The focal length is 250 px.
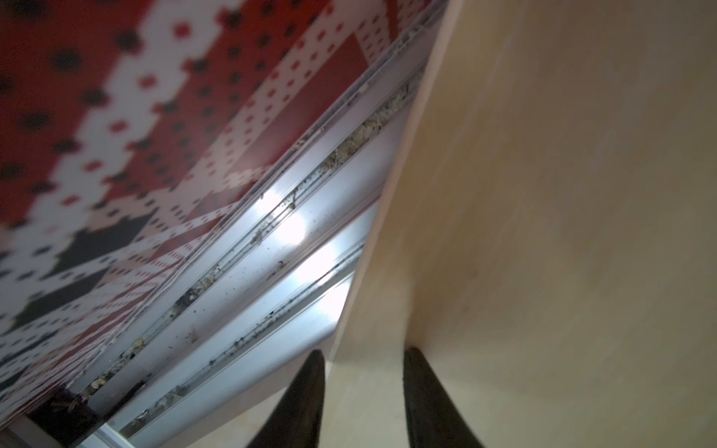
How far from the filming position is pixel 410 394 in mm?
79

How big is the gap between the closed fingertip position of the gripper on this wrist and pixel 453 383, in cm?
3.5

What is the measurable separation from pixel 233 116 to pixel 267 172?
7.2cm

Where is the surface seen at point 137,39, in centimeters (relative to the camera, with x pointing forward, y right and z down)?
(3.4, -3.1, -2.3)

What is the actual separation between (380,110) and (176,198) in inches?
3.66

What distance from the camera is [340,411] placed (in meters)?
0.11

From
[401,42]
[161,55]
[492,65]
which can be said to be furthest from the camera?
[401,42]

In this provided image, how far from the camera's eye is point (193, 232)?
129 mm

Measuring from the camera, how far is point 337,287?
119 millimetres

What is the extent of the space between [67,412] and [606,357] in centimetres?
38.5

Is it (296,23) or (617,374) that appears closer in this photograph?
(296,23)

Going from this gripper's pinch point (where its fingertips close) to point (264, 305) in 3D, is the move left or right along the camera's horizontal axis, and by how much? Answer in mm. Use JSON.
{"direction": "left", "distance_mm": 51}

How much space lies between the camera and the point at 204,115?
0.06 m

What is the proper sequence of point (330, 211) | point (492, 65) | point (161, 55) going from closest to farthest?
point (161, 55)
point (492, 65)
point (330, 211)

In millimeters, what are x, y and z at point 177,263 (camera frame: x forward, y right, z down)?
(160, -117, 25)

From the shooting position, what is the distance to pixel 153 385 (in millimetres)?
163

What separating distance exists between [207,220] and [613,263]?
0.17 metres

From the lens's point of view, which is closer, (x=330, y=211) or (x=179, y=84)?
(x=179, y=84)

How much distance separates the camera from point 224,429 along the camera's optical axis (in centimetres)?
13.5

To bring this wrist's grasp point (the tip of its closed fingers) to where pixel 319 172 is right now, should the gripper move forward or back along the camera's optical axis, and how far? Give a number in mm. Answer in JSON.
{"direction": "forward", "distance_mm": 41}

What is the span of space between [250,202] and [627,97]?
157mm

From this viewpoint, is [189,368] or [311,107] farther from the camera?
[189,368]

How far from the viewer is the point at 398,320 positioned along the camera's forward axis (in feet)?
0.30

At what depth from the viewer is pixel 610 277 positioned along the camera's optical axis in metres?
0.08

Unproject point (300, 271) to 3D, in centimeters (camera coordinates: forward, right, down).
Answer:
(12.1, -3.0, 2.3)

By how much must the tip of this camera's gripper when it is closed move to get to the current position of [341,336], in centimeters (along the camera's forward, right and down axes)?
(0.2, -0.8, -0.9)

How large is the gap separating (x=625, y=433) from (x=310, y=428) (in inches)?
4.57
